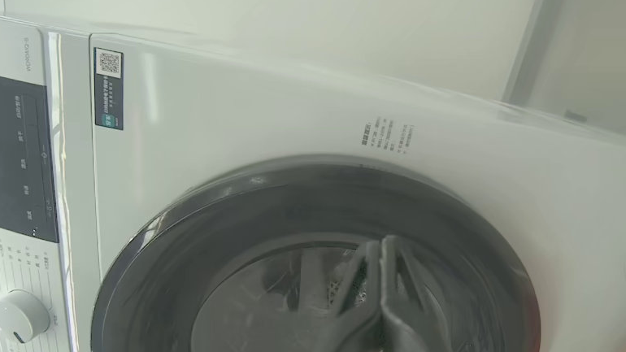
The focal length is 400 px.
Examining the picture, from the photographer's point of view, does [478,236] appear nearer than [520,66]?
Yes

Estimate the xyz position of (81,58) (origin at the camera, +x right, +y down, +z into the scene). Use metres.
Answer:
(-0.176, -0.089, 0.345)

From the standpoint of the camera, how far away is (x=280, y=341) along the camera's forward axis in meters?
0.506

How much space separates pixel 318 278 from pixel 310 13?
1.967 feet

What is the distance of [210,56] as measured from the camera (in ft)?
1.132

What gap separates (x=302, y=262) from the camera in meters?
0.470

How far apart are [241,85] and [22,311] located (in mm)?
291

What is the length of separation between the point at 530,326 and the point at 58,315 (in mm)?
477

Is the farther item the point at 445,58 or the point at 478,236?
the point at 445,58

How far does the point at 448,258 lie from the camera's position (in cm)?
36.8

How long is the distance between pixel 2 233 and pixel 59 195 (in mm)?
68

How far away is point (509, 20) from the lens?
85.1 centimetres

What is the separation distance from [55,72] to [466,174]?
35.2 centimetres

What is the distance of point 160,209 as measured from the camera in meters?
0.384

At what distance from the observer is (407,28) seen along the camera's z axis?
33.97 inches

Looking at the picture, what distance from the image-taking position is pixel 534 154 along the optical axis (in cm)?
36.2

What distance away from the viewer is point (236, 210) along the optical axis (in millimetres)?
353

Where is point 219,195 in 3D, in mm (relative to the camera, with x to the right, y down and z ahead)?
(-75, 17, 344)

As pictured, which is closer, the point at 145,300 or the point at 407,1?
the point at 145,300

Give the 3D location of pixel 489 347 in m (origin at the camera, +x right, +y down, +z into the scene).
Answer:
(0.196, 0.193, 0.410)

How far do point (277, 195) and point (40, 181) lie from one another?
0.203 metres
